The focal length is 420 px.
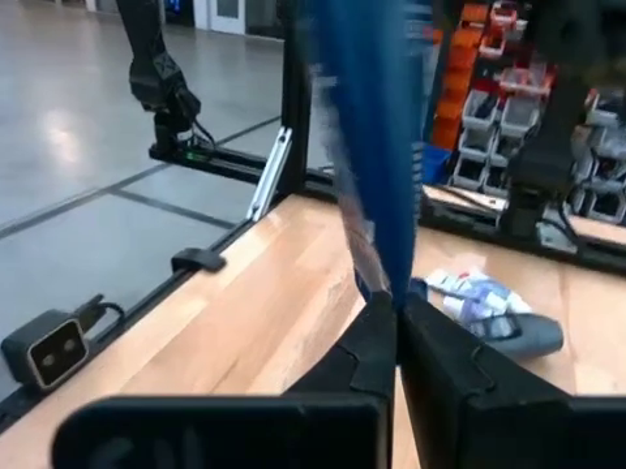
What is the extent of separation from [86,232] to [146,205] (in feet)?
1.22

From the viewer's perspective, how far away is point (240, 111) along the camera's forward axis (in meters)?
3.81

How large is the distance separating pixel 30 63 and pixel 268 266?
551.8 cm

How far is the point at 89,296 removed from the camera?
1745 millimetres

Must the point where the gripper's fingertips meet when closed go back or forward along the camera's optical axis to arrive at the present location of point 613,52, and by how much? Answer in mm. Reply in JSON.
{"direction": "forward", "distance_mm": 24}

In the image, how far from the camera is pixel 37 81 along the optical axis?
14.226ft

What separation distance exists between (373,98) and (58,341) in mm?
357

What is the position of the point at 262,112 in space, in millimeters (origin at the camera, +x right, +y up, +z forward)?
(-438, 1089, 3836)

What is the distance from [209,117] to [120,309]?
3363mm

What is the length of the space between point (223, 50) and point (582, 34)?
232.33 inches

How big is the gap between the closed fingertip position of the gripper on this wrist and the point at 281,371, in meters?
0.30

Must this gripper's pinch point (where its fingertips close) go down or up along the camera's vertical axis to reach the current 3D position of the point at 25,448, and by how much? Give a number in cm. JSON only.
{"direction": "down", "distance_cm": 13.2}

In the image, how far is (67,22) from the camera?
5.79 meters

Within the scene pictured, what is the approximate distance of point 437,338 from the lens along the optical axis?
0.07 m

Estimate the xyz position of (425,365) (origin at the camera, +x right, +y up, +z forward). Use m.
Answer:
(0.020, -0.023, 0.074)

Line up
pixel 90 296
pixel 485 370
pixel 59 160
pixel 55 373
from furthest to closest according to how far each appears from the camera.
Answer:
pixel 59 160 → pixel 90 296 → pixel 55 373 → pixel 485 370

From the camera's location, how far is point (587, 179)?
1.95 m

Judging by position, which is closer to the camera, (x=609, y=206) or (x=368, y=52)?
(x=368, y=52)

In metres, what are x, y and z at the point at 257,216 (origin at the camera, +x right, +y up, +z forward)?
(-0.079, 0.026, 0.626)

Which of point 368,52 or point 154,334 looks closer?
point 368,52

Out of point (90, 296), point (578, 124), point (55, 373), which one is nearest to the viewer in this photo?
point (55, 373)

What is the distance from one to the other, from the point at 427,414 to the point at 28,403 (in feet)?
1.22

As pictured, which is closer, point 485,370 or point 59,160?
point 485,370

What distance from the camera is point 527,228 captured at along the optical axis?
582 millimetres

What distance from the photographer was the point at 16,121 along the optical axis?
3.39m

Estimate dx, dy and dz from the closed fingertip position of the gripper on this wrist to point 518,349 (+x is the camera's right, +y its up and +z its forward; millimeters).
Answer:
(177, -92, 281)

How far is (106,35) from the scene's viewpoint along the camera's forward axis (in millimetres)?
5601
